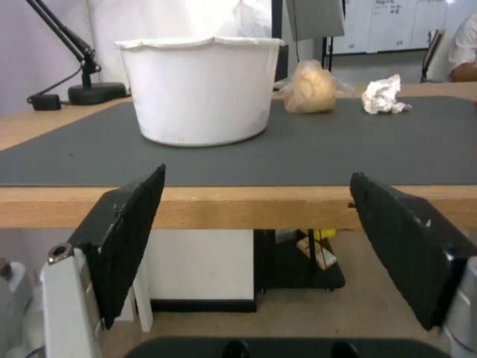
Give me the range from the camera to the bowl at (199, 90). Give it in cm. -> 27.2 centimeters.
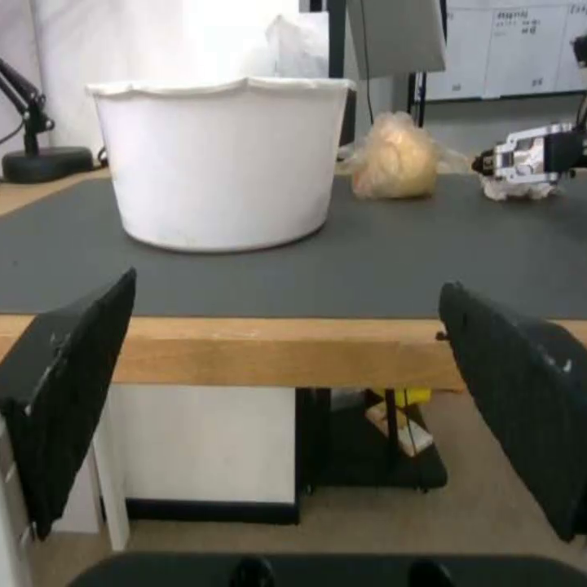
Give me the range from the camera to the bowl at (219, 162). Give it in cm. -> 27.8 centimeters.
